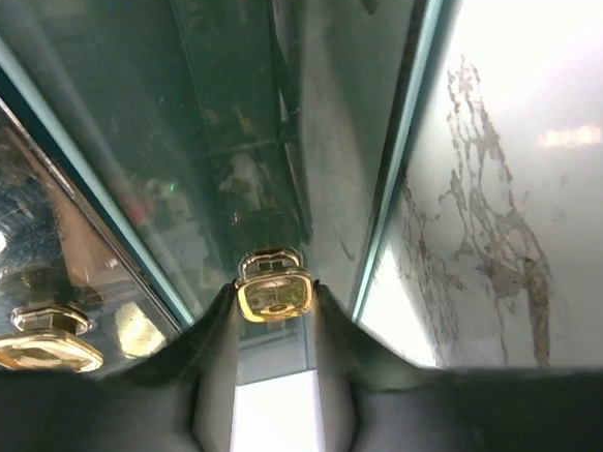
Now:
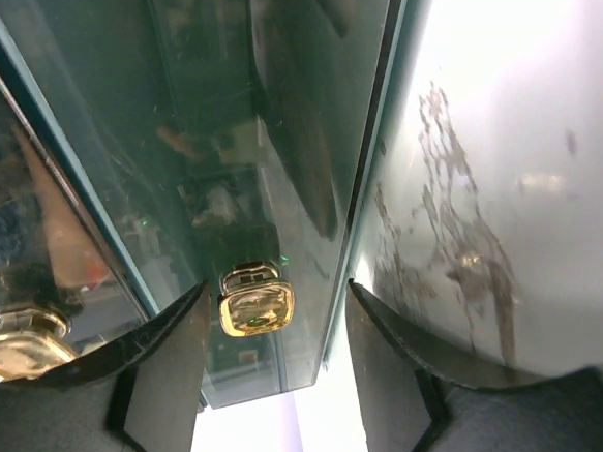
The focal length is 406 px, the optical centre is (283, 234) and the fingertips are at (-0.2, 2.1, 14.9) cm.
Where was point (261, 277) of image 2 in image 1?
[280, 264]
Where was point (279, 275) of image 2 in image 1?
[300, 261]
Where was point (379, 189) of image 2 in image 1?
[403, 172]
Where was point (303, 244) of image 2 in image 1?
[330, 222]
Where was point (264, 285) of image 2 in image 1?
[282, 274]
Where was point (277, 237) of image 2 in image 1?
[298, 221]
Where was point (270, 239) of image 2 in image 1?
[290, 225]
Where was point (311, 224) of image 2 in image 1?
[338, 204]
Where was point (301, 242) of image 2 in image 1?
[329, 219]
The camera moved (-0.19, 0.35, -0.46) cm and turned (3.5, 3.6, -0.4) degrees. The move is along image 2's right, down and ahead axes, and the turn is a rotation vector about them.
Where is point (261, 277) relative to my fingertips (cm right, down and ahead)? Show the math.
Match in image 1: (280, 264)
Lens distortion: small, but the point shifts too little to triangulate reliably
Estimated depth ~ 15.1 cm
Right of the camera = (x - centre x) * depth / focal length = (261 - 283) * 15.1 / 406 = -0.8 cm
Down from the camera = (y - centre y) * depth / focal length = (277 - 234) * 15.1 / 406 = 1.6 cm
Offset = (right, down, depth) - fingertips = (-0.8, 1.6, 15.1) - (-0.2, 2.1, 14.9) = (-0.6, -0.5, 0.2) cm
Between the fingers? maybe
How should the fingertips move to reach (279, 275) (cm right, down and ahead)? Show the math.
Match in image 1: (300, 261)
Lens distortion: small
Corrected for the turn = (300, 261) rotated by (-3.5, -3.6, 0.4) degrees = (274, 286)
Parallax in y = 286 - 275 = 11 px
Pixels from centre = 286 - 234 = 52 px
Depth = (focal length * move down - pixels from centre * move ahead) / parallax = (406 * 0.35 - 52 * (-0.46)) / 11 = (142.1 - (-23.92)) / 11 = 166.02 / 11 = 15.1 cm
Right of the camera = (x - centre x) * depth / focal length = (279 - 283) * 15.1 / 406 = -0.1 cm
Down from the camera = (y - centre y) * depth / focal length = (275 - 234) * 15.1 / 406 = 1.5 cm
Offset = (right, down, depth) - fingertips = (-0.1, 1.5, 15.1) - (-0.2, 2.1, 14.9) = (0.1, -0.6, 0.2) cm
Between the fingers? maybe
